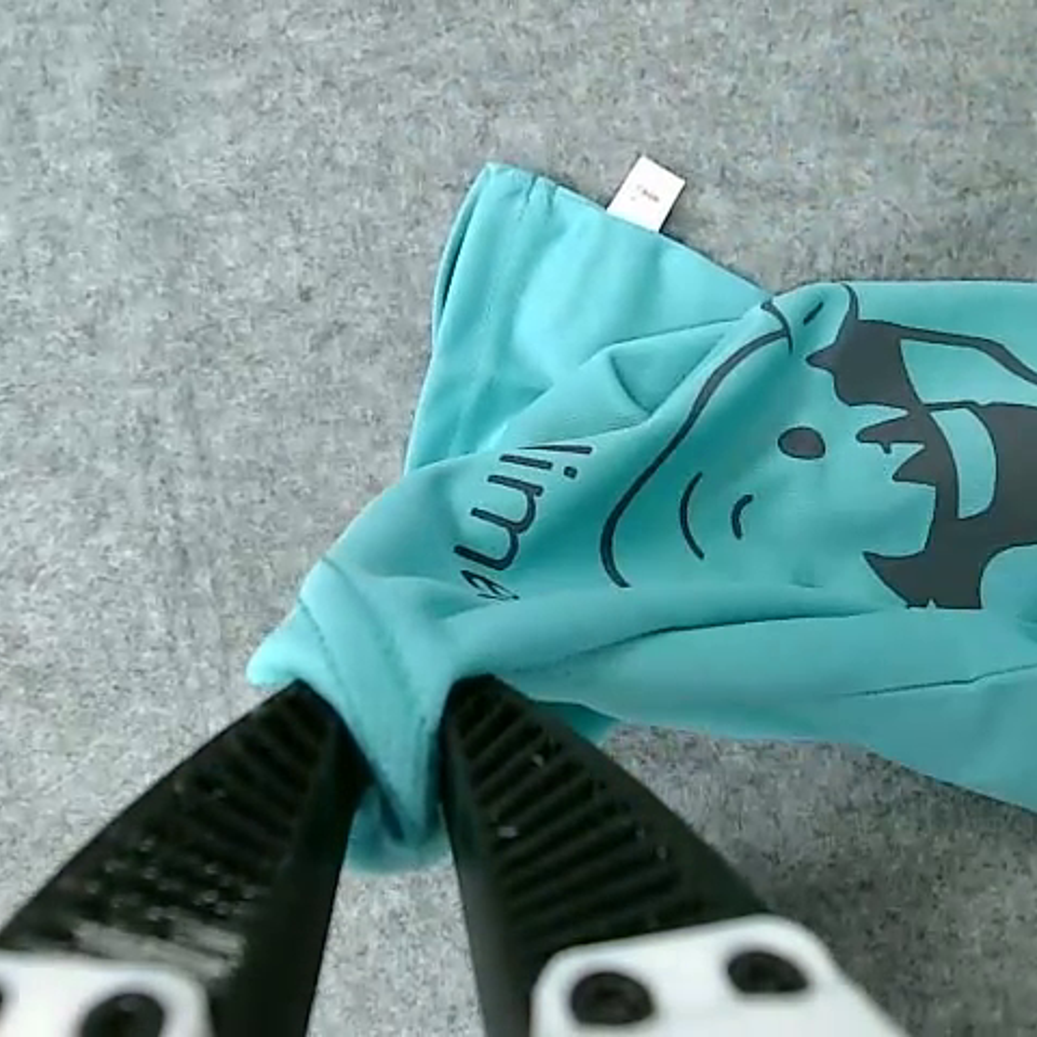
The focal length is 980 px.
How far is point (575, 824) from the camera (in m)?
0.10
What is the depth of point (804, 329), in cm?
22.9
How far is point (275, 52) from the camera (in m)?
0.28
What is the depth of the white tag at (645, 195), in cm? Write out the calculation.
Real size ~ 1.6 cm
Edge pixels: (623, 182), (673, 211)
Apparent size = sqrt((673 - 623)**2 + (211 - 182)**2) = 58 px
Distance from the camera = focal length * real size / apparent size = 980 * 1.6 / 58 = 27.0 cm
